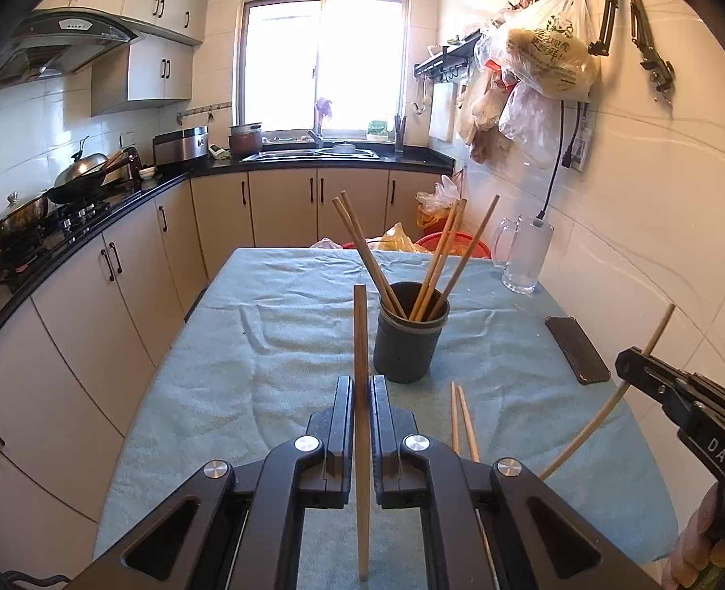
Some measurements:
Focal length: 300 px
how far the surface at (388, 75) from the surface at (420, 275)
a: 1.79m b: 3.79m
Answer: a
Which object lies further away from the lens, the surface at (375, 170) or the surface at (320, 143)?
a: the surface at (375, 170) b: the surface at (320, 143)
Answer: b
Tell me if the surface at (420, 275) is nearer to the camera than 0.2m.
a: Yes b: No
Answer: b
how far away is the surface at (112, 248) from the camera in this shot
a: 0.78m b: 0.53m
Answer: a
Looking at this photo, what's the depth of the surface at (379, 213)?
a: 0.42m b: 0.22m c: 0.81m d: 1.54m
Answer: d
